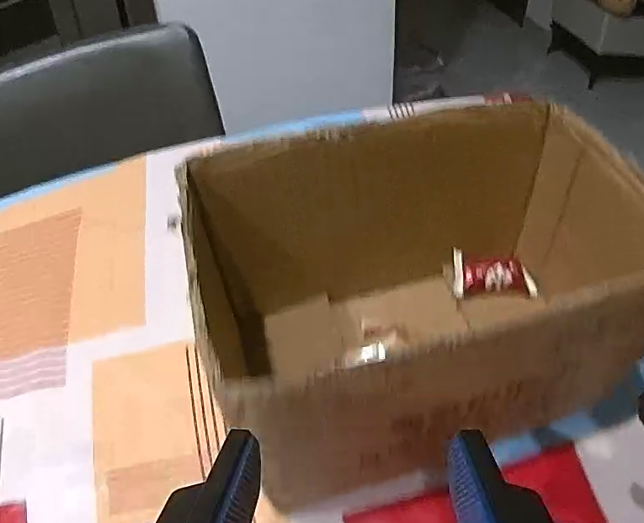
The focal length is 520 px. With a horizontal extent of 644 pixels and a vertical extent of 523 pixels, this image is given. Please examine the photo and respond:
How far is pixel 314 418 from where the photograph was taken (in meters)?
0.20

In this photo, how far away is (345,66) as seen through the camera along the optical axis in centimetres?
135.7

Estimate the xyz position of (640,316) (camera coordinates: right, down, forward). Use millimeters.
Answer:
(154, 24, 216)

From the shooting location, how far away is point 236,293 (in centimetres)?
34.9

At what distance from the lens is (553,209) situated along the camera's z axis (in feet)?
1.09

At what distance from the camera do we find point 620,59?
2.06 meters

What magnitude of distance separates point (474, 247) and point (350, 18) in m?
1.07

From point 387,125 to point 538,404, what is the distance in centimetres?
17.8

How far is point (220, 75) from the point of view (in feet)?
4.24

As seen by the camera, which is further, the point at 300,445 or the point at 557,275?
the point at 557,275

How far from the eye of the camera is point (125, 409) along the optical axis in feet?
1.11

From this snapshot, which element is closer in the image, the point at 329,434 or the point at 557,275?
the point at 329,434

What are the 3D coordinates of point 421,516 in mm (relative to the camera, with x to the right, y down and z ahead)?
(59, 152, 279)

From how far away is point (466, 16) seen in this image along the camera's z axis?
8.359 ft

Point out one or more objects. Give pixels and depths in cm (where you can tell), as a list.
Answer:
- open cardboard box (444,278): 38.9 cm
- shiny gold-wrapped sweet (367,351)
- red snack packet (490,275): 35.7 cm

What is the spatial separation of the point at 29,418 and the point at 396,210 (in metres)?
0.31

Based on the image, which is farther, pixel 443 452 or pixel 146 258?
pixel 146 258

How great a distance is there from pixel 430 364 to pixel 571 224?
0.628 feet
